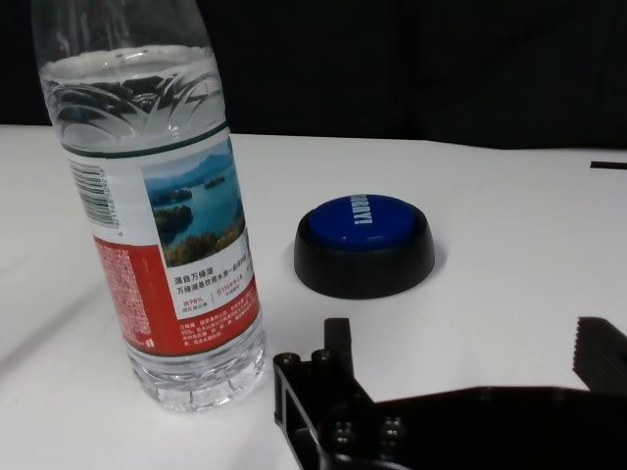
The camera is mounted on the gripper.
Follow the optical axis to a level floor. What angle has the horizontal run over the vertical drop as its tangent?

approximately 63 degrees

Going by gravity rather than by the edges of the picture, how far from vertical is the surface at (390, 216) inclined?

approximately 80 degrees

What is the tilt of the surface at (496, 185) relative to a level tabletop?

approximately 0 degrees

